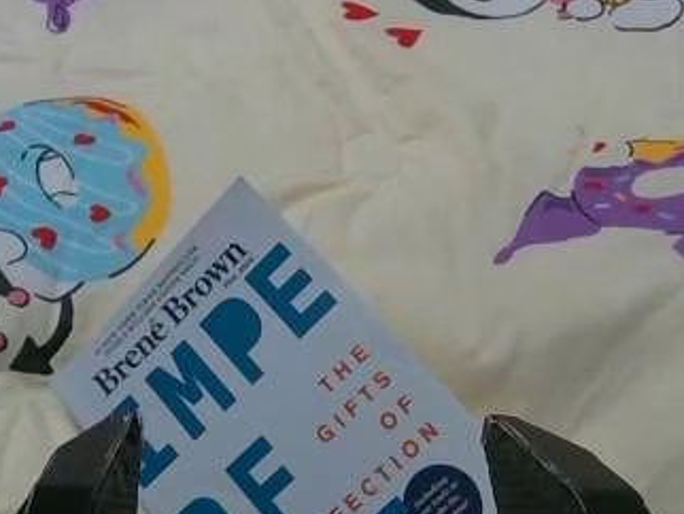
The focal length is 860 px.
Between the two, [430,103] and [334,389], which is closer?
[334,389]

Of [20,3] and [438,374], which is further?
[20,3]

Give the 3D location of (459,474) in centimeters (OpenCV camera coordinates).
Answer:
(4.8, 9.0, 35.8)

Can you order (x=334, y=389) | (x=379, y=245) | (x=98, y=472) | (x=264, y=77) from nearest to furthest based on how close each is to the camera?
1. (x=98, y=472)
2. (x=334, y=389)
3. (x=379, y=245)
4. (x=264, y=77)

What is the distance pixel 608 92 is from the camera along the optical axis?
520mm

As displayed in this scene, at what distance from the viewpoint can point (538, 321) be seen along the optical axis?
42.4 centimetres

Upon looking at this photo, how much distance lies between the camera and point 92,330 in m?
0.42

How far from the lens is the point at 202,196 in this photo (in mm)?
472

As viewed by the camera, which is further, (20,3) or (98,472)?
(20,3)

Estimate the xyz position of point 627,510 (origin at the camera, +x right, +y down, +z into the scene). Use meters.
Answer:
(0.027, 0.025, 0.085)

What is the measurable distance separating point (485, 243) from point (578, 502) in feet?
1.21

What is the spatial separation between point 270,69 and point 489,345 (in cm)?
22.5

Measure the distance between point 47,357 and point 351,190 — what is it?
18.2 cm

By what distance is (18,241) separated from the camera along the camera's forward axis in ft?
1.43

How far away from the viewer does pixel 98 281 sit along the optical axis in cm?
43.6

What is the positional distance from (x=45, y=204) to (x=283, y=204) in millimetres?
128

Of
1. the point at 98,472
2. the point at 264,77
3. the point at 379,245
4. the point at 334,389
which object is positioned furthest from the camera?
the point at 264,77

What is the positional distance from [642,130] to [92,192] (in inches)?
11.82

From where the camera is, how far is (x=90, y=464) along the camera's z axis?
0.09 meters

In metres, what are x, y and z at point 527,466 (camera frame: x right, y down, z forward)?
(0.021, 0.024, 0.101)

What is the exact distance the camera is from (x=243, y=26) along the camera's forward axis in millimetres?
556

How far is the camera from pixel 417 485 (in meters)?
0.36

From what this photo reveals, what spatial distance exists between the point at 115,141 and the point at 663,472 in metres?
0.33
